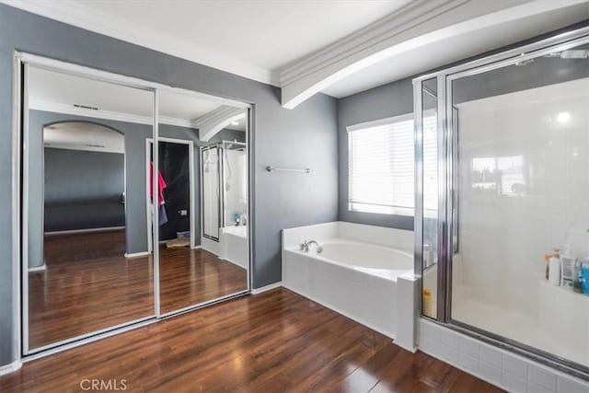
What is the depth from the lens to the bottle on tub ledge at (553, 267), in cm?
216.6
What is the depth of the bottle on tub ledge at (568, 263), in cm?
210.7
